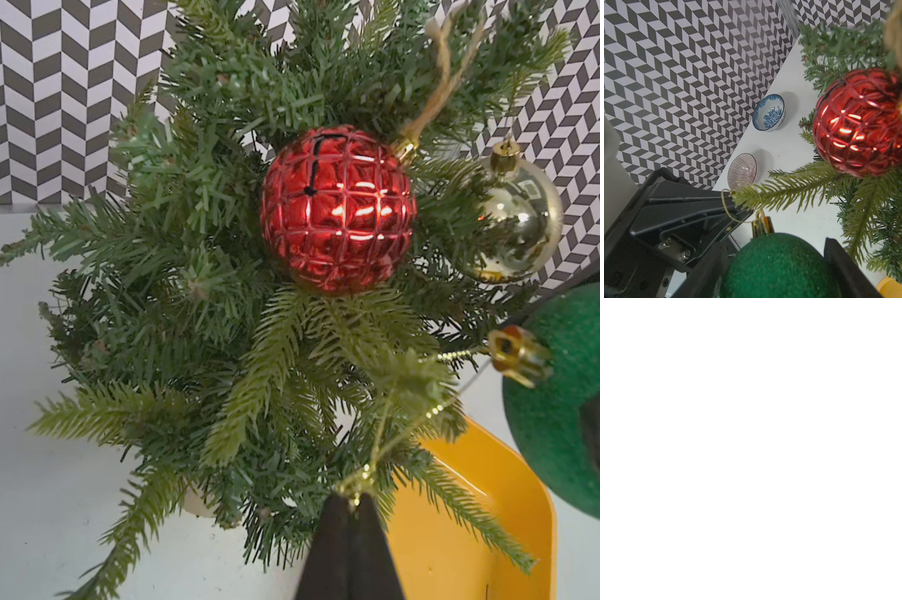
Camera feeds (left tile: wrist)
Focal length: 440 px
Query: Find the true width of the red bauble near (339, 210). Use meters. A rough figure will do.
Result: 0.05
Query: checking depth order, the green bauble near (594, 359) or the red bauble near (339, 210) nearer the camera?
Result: green bauble
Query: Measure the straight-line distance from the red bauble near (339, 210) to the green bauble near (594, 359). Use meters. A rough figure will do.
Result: 0.08
